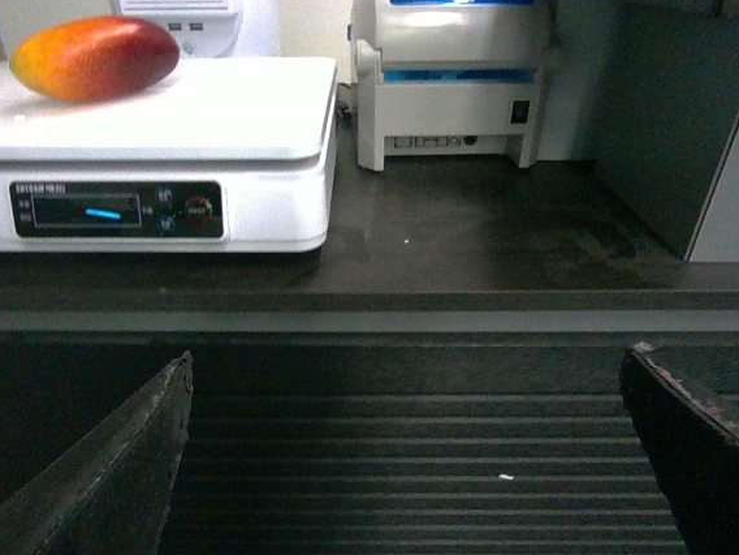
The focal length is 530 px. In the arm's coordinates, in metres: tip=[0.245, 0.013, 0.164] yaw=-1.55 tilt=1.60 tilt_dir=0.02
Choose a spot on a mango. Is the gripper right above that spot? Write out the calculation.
Mango: at (96, 57)
Where the gripper would land: below the picture
Gap right in the picture ≈ -0.193 m
Gap up in the picture ≈ 0.314 m
Picture right, in the arm's axes = (cos(yaw), sin(yaw)) = (cos(-1.55), sin(-1.55)) = (0.021, -1.000)
Picture up, in the arm's axes = (-sin(yaw), cos(yaw)) = (1.000, 0.021)
Move = gap right × picture right + gap up × picture up = -0.193 × (0.021, -1.000) + 0.314 × (1.000, 0.021) = (0.310, 0.200) m
New position = tip + move = (0.245, 0.013) + (0.310, 0.200) = (0.555, 0.213) m
Distance to move = √(0.310² + 0.200²) = 0.369 m
Lined up (within 0.02 m)? 0.369 ≥ 0.02, so no
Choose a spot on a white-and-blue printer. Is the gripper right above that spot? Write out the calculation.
White-and-blue printer: at (449, 67)
Where the gripper would land: below the picture
Gap right in the picture ≈ 0.073 m
Gap up in the picture ≈ 0.404 m
Picture right, in the arm's axes = (cos(yaw), sin(yaw)) = (cos(-1.55), sin(-1.55)) = (0.021, -1.000)
Picture up, in the arm's axes = (-sin(yaw), cos(yaw)) = (1.000, 0.021)
Move = gap right × picture right + gap up × picture up = 0.073 × (0.021, -1.000) + 0.404 × (1.000, 0.021) = (0.406, -0.065) m
New position = tip + move = (0.245, 0.013) + (0.406, -0.065) = (0.651, -0.052) m
Distance to move = √(0.406² + (-0.065)²) = 0.411 m
Lined up (within 0.02 m)? 0.411 ≥ 0.02, so no
